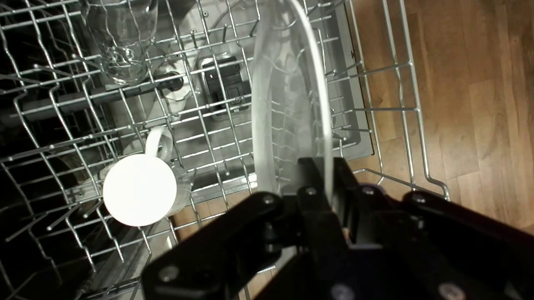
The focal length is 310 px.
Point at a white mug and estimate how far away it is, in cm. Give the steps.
Location: (147, 186)
Endpoints: (131, 155), (160, 218)
Apparent span = √((160 − 131)² + (218 − 155)²) = 69 px
Physical span ≈ 8.0 cm
Depth = focal length × physical span ÷ apparent span = 310 × 8.0 ÷ 69 = 35.9 cm
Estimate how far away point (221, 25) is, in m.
0.463
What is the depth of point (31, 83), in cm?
40.8
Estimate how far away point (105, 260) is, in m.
0.467
